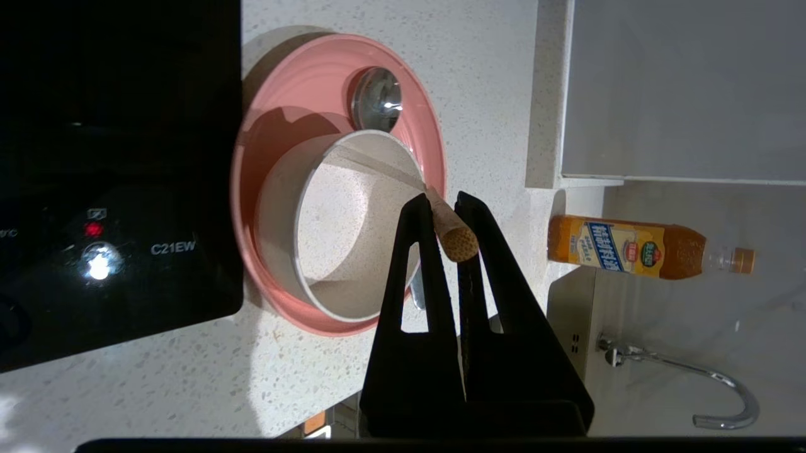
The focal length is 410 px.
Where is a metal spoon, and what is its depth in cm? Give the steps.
Pixel: (376, 99)
Edges: (348, 100), (401, 100)
Size in pixels = 401 - 348 = 53 px
Physical size ≈ 3.9 cm
Depth = focal length × physical size / size in pixels = 410 × 3.9 / 53 = 30.2 cm
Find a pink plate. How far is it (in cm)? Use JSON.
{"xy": [296, 94], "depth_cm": 25.3}
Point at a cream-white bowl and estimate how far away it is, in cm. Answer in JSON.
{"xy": [340, 220], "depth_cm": 29.3}
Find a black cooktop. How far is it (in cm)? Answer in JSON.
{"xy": [113, 157], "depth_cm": 18.3}
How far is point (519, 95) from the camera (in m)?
0.51
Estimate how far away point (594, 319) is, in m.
1.04
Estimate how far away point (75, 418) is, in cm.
18.9
